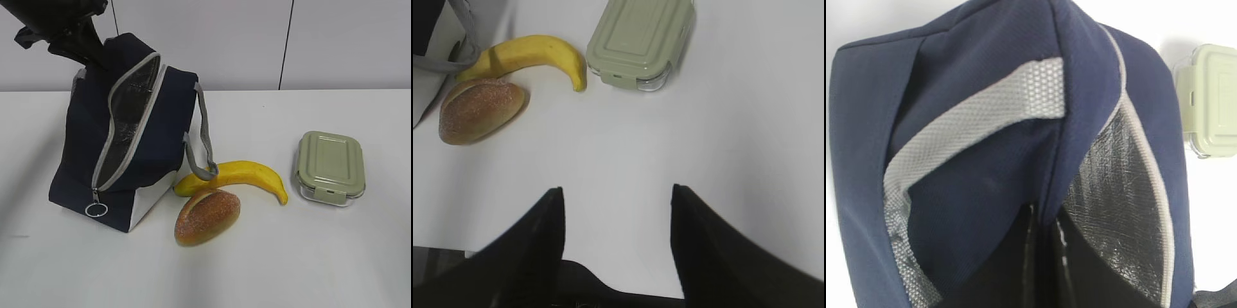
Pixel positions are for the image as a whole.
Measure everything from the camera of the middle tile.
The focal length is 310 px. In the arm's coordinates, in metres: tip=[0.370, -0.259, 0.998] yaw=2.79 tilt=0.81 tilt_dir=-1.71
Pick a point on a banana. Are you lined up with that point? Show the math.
Banana: pixel (535, 52)
Going straight down, the gripper lands at: (658, 240)
Gap right in the image: about -0.147 m
Gap up in the image: about 0.242 m
Image right, in the arm's axes = (cos(yaw), sin(yaw)) = (cos(2.79), sin(2.79)) = (-0.939, 0.344)
Image up, in the arm's axes = (-sin(yaw), cos(yaw)) = (-0.344, -0.939)
Move = gap right * image right + gap up * image up = -0.147 * (-0.939, 0.344) + 0.242 * (-0.344, -0.939) = (0.055, -0.278) m
Goal = tip + move = (0.370, -0.259) + (0.055, -0.278) = (0.425, -0.537) m
Distance to move = sqrt(0.055^2 + (-0.278)^2) = 0.283 m
Lined up (within 0.02 m)? 0.283 >= 0.02, so no
